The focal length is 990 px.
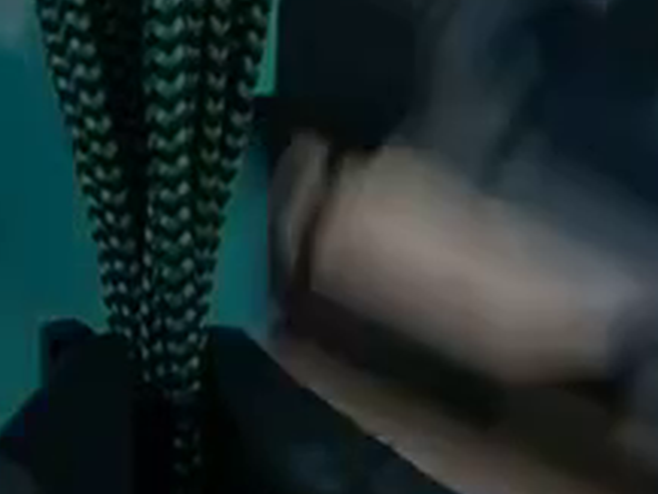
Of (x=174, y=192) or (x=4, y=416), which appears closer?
(x=174, y=192)

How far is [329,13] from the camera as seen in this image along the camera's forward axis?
1.106 feet

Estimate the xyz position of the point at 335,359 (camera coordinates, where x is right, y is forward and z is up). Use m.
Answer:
(0.000, 0.466, -0.051)

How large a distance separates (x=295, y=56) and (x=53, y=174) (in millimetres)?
92

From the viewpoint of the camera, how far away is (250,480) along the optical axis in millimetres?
79

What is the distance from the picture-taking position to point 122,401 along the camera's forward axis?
8.5 centimetres

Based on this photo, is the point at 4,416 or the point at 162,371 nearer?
the point at 162,371

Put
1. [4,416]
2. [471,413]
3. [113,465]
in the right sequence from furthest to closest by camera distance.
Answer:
[471,413]
[4,416]
[113,465]

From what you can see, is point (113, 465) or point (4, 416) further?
point (4, 416)

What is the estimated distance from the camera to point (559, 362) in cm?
48.1

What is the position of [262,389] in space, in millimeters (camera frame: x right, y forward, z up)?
(-6, 91, -13)

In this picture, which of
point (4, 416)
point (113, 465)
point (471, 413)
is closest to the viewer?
point (113, 465)

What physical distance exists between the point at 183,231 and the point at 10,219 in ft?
0.887

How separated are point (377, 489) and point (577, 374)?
423 millimetres

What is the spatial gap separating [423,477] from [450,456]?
0.417m

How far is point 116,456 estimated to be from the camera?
0.074m

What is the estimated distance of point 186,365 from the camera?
0.298ft

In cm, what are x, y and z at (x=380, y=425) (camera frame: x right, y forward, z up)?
(2.0, 46.6, -8.1)

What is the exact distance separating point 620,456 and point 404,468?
0.497 m

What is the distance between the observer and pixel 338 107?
0.358 m

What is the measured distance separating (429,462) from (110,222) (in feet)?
1.308

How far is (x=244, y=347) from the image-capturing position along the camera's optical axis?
102 millimetres

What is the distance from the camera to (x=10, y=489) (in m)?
0.066
